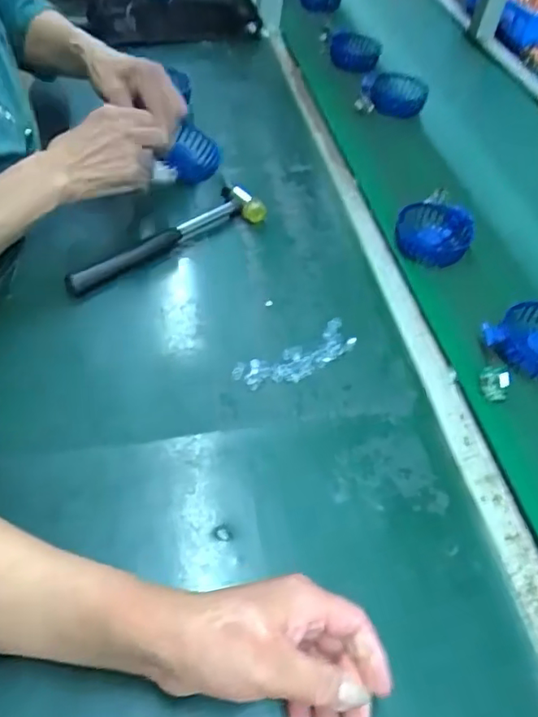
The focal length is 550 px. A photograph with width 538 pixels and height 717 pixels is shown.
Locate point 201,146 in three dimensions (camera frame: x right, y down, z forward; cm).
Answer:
(-8.6, -27.1, 70.5)

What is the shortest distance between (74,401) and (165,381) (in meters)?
0.080

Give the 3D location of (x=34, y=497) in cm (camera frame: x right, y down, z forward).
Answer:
(-17.8, 10.6, 41.7)

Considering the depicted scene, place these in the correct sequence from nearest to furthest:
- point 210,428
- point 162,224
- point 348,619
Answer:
1. point 348,619
2. point 210,428
3. point 162,224

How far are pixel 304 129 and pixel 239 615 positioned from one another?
0.624 meters

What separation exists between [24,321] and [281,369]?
0.825 feet

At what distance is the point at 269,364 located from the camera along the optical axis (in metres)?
0.513

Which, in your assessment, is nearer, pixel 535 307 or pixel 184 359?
pixel 184 359

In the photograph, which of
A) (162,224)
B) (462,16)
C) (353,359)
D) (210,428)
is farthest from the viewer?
(462,16)

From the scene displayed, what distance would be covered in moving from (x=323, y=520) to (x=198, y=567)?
0.333ft

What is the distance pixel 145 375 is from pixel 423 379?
0.264 metres

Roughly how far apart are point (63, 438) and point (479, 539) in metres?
0.345

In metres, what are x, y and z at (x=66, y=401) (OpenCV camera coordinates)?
(-0.176, 0.037, 0.478)

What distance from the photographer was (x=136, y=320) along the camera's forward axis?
0.540 meters

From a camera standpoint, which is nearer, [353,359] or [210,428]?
[210,428]

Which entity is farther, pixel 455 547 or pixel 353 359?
pixel 353 359

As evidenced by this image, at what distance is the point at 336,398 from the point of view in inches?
19.73

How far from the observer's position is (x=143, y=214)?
584mm

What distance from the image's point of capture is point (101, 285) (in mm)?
566

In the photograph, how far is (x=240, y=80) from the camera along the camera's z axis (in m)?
0.895

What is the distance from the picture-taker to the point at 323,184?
679 millimetres

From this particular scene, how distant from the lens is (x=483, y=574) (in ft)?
1.365

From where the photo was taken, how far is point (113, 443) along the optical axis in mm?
462
